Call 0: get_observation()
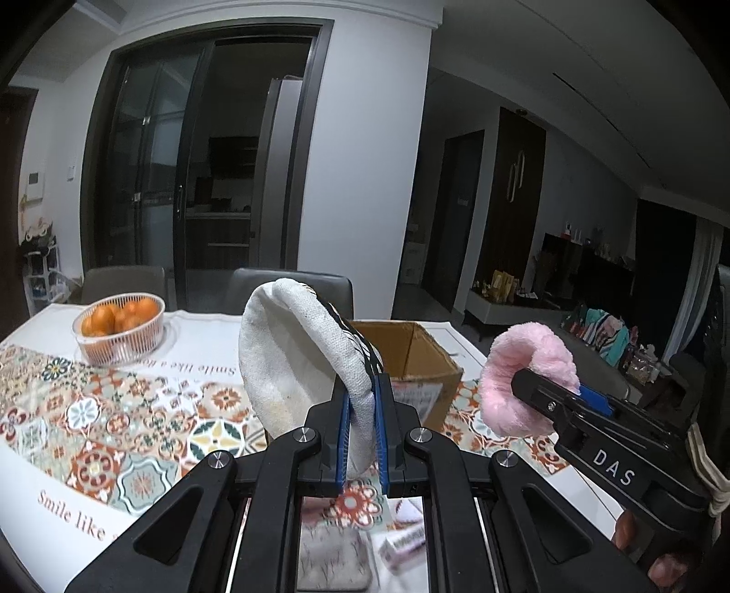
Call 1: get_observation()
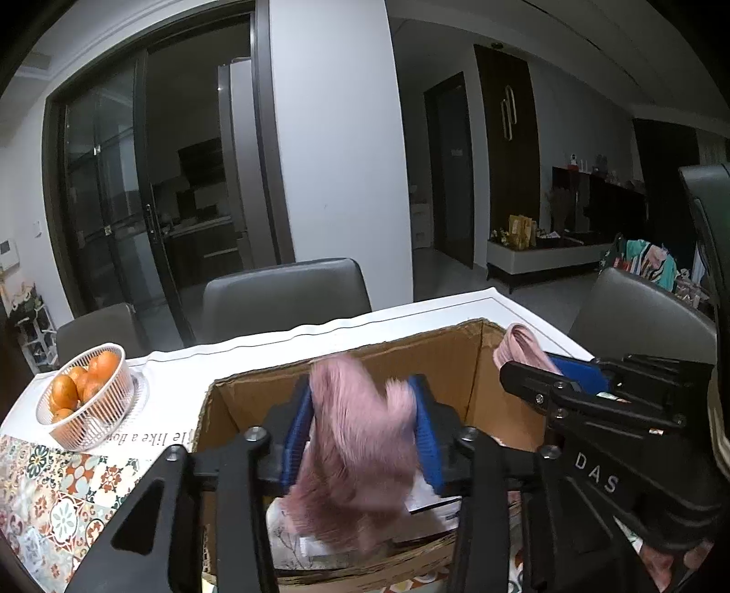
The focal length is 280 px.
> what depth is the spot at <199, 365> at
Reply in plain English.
I'd estimate 458mm.
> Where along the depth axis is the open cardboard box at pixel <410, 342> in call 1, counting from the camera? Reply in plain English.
It's roughly 217mm from the lens.
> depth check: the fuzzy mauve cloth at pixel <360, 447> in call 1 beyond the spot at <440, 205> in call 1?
no
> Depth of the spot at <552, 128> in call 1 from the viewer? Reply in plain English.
Close to 1919mm.
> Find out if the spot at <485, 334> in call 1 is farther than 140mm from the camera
yes
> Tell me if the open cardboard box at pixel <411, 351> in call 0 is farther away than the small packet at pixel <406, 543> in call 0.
yes
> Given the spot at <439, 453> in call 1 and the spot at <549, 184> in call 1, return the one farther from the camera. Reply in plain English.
The more distant is the spot at <549, 184> in call 1.
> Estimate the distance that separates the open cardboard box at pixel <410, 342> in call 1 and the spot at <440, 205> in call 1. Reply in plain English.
They're about 3372mm apart.
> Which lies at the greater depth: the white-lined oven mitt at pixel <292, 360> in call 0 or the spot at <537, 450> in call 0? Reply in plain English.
The spot at <537, 450> in call 0 is deeper.
